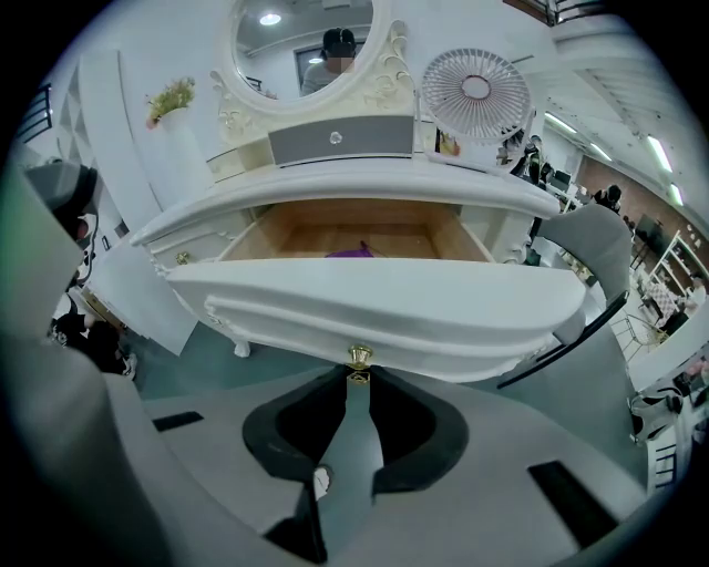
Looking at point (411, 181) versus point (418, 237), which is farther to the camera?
point (418, 237)

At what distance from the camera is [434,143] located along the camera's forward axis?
0.323m

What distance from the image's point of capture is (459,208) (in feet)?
0.669

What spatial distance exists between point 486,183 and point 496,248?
4.88 inches

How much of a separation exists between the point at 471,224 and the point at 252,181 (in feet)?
1.114

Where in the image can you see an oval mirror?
(305,45)

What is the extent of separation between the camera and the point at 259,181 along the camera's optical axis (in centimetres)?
19.3

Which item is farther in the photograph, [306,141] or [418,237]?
[418,237]

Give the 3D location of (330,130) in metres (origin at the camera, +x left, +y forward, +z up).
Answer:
(0.041, 0.205, 0.240)

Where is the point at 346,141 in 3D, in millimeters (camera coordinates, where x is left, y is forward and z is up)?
(17, 216, 225)

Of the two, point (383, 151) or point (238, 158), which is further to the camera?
point (238, 158)

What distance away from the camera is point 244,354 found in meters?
0.736

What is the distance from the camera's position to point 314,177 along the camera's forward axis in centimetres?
17.1

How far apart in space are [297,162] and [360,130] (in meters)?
0.121

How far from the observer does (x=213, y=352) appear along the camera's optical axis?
762 millimetres

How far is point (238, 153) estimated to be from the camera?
364mm

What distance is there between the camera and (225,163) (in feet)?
1.224

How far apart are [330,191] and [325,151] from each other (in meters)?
0.128
